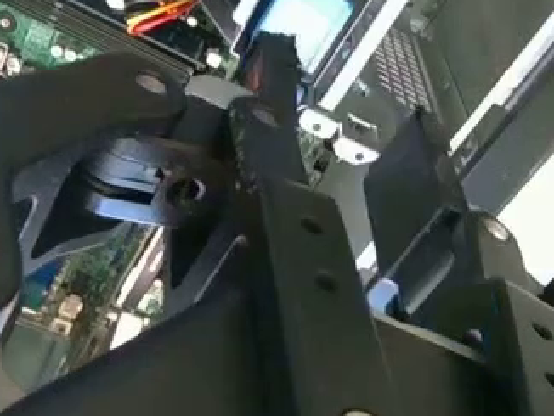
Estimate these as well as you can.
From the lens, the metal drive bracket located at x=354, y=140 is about 22.6 cm away.
